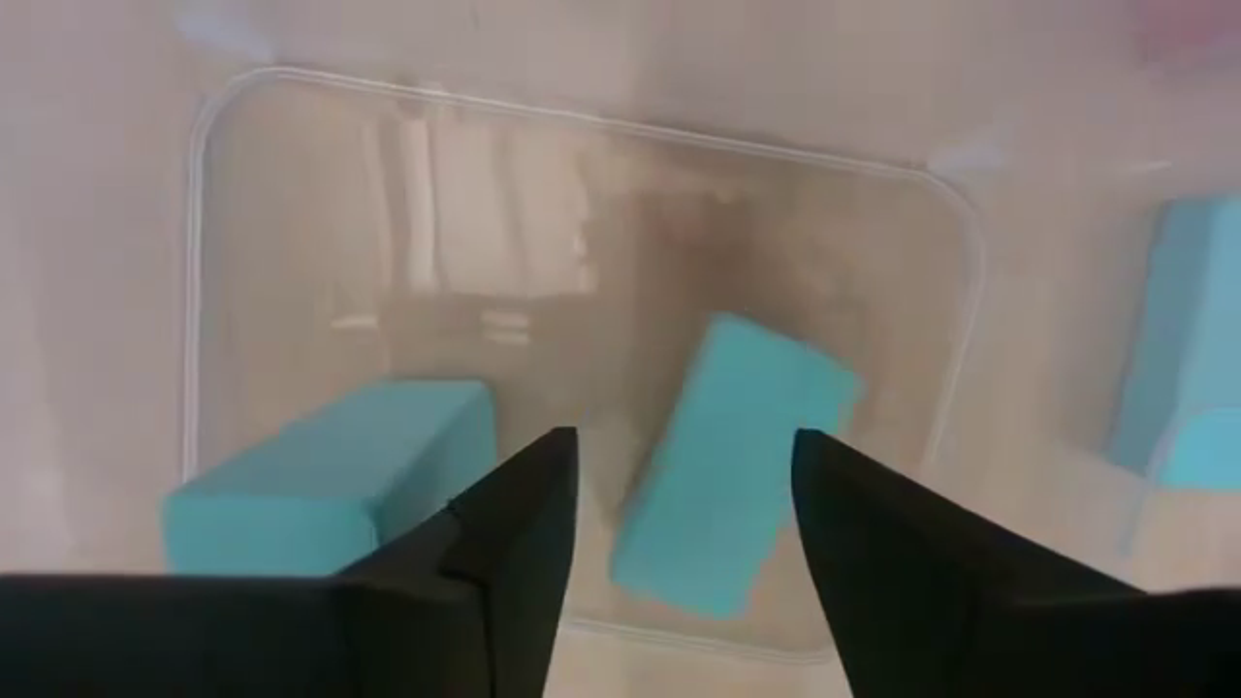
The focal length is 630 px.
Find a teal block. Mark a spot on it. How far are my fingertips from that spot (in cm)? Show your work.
Where the fingertips would meet: at (684, 464), depth: about 11.0 cm
Teal block: at (708, 514), depth: about 13.4 cm
Ahead = object depth - fingertip depth = 13.4 - 11.0 = 2.4 cm
Right of the fingertips: about 0.7 cm
Down from the fingertips: about 1.5 cm
Distance = sqrt(ahead^2 + right^2 + down^2) = sqrt(2.4^2 + 0.7^2 + 1.5^2) = 2.9 cm
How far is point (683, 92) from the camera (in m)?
0.137
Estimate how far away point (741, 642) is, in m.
0.156
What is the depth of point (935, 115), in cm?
13.8
